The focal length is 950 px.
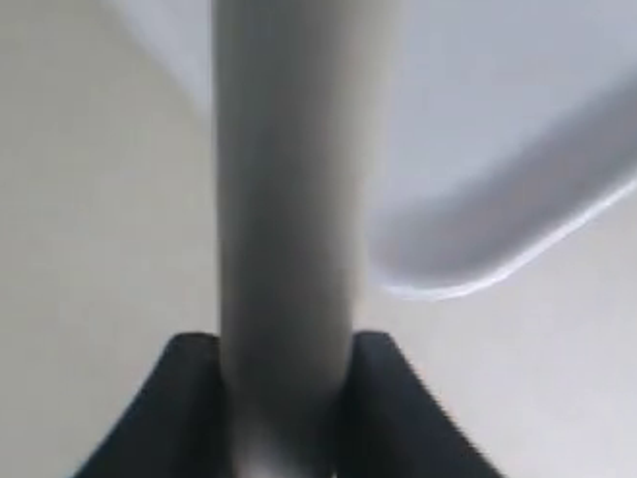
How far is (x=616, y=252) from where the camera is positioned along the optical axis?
9.03 inches

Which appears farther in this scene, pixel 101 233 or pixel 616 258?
pixel 616 258

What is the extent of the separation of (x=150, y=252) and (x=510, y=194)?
3.17 inches

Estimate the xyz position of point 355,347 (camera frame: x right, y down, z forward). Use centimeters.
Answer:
(0.4, 1.2, 11.3)

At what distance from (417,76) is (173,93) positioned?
5.0cm

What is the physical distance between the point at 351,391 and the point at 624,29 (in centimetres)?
12.8

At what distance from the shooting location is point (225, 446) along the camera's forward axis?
109mm

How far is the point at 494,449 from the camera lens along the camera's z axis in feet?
0.835

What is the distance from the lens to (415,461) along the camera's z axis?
0.290 feet

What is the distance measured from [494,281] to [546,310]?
0.017m

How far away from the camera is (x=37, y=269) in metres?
0.205

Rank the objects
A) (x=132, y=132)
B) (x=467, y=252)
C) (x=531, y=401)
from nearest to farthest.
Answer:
(x=132, y=132) < (x=467, y=252) < (x=531, y=401)

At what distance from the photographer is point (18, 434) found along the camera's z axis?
0.738ft

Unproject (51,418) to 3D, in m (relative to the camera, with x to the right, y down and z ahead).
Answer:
(-0.062, 0.042, 0.225)

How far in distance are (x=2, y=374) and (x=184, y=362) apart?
124 millimetres

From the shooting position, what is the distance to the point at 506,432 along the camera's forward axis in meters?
0.252

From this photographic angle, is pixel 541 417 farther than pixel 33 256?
Yes

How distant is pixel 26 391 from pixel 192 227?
0.056 meters

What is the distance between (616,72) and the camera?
0.668 feet

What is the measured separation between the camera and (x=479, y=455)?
0.091m

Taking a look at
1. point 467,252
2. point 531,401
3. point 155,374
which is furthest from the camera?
point 531,401

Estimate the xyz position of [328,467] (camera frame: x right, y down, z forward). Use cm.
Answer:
(0.1, 2.7, 11.7)

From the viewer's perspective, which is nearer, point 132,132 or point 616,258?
point 132,132
